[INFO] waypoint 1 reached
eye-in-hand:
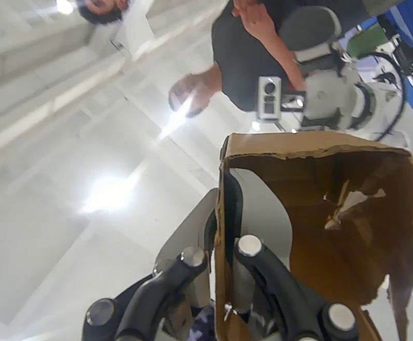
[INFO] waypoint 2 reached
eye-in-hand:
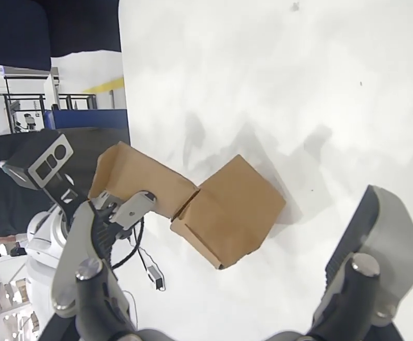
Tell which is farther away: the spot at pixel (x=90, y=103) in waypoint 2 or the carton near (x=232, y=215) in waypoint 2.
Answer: The farther one is the spot at pixel (x=90, y=103) in waypoint 2.
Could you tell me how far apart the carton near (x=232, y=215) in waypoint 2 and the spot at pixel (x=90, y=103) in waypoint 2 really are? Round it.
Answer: Roughly 3.6 metres in a straight line.
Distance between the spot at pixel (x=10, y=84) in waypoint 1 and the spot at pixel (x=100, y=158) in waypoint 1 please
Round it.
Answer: About 1.5 metres.
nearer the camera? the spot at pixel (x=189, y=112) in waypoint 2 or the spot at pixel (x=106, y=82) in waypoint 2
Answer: That would be the spot at pixel (x=189, y=112) in waypoint 2.
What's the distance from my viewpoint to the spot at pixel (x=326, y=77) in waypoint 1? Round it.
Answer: It's about 0.3 metres away.
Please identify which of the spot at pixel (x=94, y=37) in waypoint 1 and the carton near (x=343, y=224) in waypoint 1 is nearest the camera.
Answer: The carton near (x=343, y=224) in waypoint 1 is nearer.
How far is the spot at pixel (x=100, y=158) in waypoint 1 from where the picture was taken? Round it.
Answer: Roughly 4.1 metres.
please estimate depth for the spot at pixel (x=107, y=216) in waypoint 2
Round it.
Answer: Roughly 0.3 metres.
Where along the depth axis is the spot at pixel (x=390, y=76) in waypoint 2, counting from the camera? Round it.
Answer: It's 0.2 metres away.
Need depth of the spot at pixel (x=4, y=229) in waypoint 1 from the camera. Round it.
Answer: It's about 3.3 metres away.
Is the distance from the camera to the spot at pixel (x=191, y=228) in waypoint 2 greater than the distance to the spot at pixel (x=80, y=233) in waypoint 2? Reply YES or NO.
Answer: YES.
